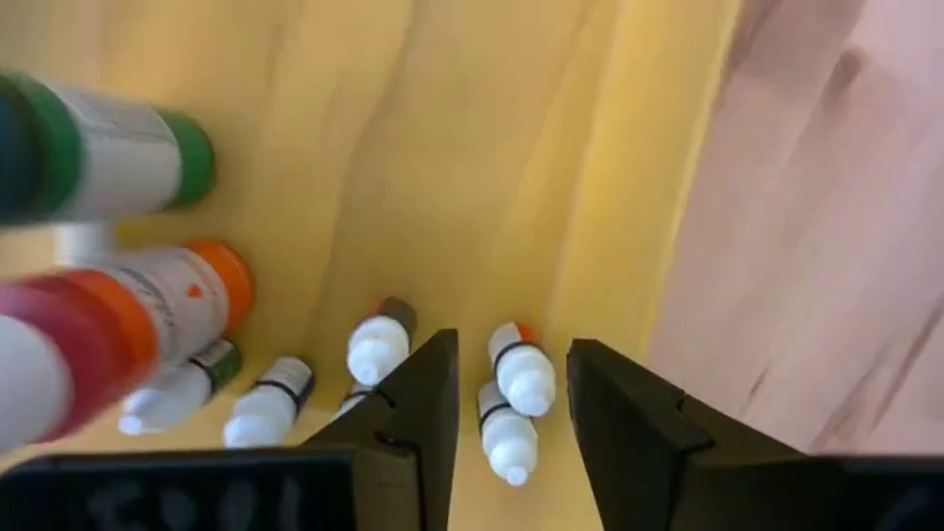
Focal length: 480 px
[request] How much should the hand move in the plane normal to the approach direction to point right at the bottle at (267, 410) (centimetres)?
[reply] You'd move 7.2 centimetres to the left and 3.2 centimetres down.
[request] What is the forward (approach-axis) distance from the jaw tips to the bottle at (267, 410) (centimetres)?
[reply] 2.1 centimetres.
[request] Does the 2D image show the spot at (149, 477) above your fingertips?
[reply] No.
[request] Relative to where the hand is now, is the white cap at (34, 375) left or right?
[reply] That's left.
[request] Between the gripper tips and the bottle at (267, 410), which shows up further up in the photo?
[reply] In the photo, the gripper tips appear further up.
